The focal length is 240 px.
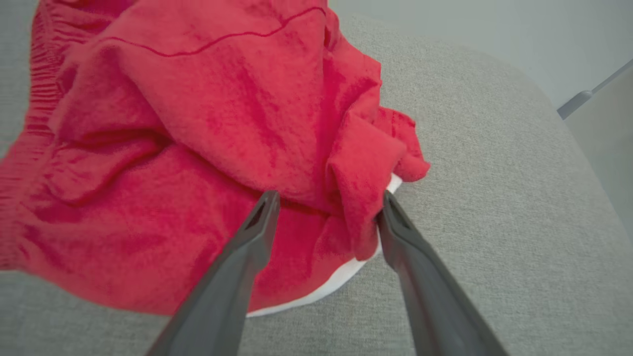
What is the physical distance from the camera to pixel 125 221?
110mm

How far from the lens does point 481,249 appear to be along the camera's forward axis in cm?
16.1

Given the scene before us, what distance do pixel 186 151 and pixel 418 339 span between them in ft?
0.404

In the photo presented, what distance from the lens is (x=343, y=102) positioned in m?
0.133

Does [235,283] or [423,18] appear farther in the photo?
[423,18]

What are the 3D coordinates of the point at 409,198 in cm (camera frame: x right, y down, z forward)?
(6.3, 1.4, 16.6)

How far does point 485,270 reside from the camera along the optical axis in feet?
0.506

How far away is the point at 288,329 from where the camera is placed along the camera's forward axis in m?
0.117

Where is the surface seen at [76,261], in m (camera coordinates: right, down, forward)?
(-0.104, 0.036, 0.101)

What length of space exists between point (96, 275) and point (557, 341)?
0.845 feet

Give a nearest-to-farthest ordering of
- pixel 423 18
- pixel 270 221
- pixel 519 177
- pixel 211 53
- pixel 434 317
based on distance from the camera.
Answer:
pixel 434 317
pixel 270 221
pixel 211 53
pixel 519 177
pixel 423 18

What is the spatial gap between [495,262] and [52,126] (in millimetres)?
261

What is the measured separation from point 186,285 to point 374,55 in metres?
0.251

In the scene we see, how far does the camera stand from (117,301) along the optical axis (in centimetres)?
10.1

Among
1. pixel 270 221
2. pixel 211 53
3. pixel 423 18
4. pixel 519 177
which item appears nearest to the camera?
pixel 270 221

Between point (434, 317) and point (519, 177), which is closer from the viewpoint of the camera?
point (434, 317)

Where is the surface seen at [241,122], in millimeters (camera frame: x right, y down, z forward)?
(-36, -26, 116)

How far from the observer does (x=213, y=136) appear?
11.1cm

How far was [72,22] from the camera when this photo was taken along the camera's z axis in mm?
133

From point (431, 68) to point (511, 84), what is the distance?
4.88 inches

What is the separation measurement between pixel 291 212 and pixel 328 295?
0.048m

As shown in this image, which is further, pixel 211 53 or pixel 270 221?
pixel 211 53

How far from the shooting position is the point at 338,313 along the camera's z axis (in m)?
0.125
